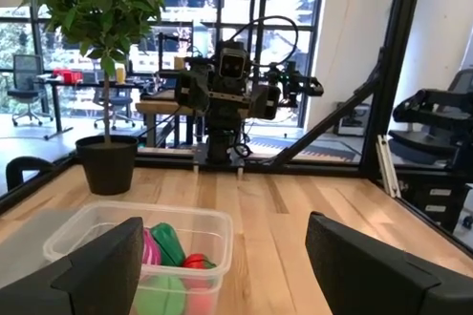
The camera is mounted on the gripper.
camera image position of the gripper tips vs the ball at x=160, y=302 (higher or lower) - higher
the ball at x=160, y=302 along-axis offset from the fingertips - 12.5 cm
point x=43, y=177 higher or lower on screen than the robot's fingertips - higher
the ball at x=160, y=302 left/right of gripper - left
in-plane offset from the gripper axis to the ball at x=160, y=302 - 4.1 cm left / 14.6 cm down
